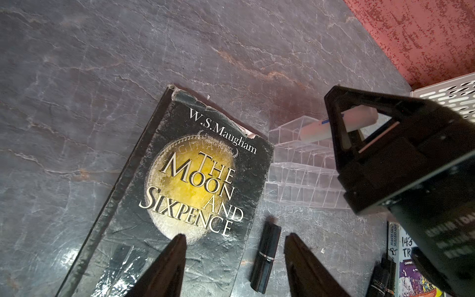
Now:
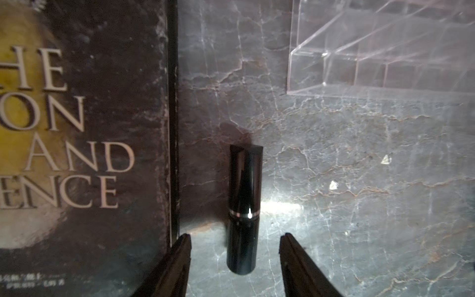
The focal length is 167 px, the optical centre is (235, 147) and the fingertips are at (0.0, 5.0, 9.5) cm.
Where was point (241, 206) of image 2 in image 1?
[269, 252]
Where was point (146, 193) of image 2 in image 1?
[241, 234]
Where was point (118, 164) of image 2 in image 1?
[236, 217]
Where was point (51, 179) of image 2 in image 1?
[209, 215]
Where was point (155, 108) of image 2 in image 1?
[256, 200]
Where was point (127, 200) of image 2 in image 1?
[233, 234]
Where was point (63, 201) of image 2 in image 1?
[208, 226]
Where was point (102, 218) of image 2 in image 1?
[219, 240]
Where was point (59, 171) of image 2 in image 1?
[213, 213]
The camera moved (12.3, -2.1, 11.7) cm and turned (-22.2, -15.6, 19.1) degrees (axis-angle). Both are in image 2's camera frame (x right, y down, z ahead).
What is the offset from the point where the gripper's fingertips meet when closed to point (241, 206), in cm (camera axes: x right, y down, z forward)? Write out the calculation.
Same point in image 1: (269, 252)
Lens distortion: small
Without the rotation = (269, 252) rotated by (22.2, 15.6, -19.1) degrees = (334, 161)
Shift in x = 334 - 241 = 93 px
Pixels from centre = 334 - 235 = 99 px
Depth = (focal length * move right - pixels from centre * move ahead) / shift = (167 * 12.3 - 99 * 11.7) / 93 = (2054.1 - 1158.3) / 93 = 895.8 / 93 = 9.6 cm
Right of the camera: about 0.4 cm
Down from the camera: about 3.2 cm
From the fingertips = (right, down, depth) - fingertips = (0.4, 3.2, 9.6) - (0.0, 5.0, 9.5) = (0.4, -1.8, 0.1) cm
Would the fingertips close on that exact spot? maybe
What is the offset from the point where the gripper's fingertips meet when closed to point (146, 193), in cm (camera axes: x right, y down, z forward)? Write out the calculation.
Same point in image 1: (241, 234)
Lens distortion: small
Without the rotation = (241, 234) rotated by (22.2, 15.6, -19.1) degrees = (302, 153)
Shift in x = 302 - 146 = 156 px
Pixels from centre = 302 - 235 = 67 px
Depth = (focal length * move right - pixels from centre * move ahead) / shift = (167 * 12.3 - 67 * 11.7) / 156 = (2054.1 - 783.9) / 156 = 1270.2 / 156 = 8.1 cm
Right of the camera = (x - centre x) * depth / focal length = (146 - 235) * 8.1 / 167 = -4.3 cm
Down from the camera = (y - centre y) * depth / focal length = (193 - 147) * 8.1 / 167 = 2.2 cm
From the fingertips = (right, down, depth) - fingertips = (-4.3, 2.2, 8.1) - (0.0, 5.0, 9.5) = (-4.3, -2.8, -1.4) cm
Would the fingertips close on that exact spot? no
